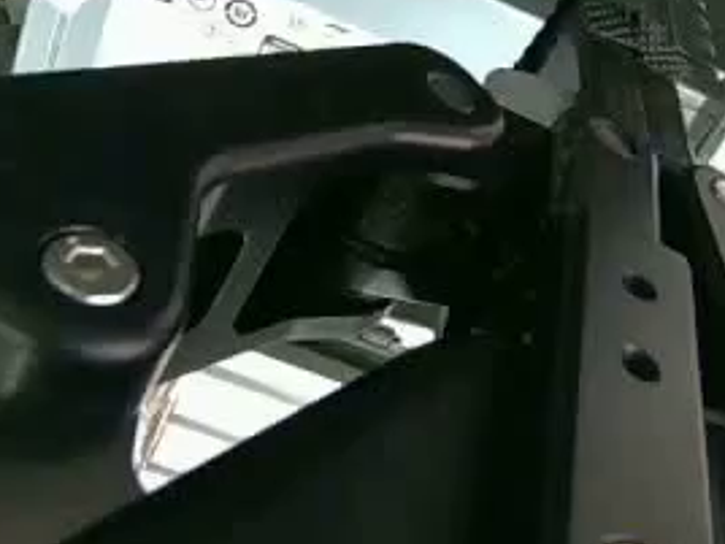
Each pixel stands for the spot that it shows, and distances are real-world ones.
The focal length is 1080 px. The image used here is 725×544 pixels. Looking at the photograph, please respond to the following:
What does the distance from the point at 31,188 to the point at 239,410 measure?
1.531 ft

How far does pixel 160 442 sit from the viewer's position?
22.12 inches

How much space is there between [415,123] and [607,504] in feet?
0.155

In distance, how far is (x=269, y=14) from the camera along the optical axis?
219 mm

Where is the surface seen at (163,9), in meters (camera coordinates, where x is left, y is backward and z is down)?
(0.040, -0.223, -0.054)

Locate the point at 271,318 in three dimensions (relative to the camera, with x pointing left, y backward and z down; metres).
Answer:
(0.008, -0.105, 0.004)

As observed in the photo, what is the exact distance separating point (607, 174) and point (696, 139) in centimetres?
11.8

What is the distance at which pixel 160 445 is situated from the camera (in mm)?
563

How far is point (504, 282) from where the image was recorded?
0.363 feet

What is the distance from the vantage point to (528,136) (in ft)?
0.398

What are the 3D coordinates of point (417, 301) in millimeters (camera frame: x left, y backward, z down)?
(-6, -113, 3)

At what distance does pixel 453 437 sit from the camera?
0.266 feet

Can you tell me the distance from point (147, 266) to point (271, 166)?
19mm

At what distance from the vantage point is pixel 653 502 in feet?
0.232

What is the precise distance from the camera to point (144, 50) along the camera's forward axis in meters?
0.230

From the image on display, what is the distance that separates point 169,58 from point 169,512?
0.175 metres

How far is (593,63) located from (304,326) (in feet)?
0.194

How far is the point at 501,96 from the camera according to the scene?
0.128 meters
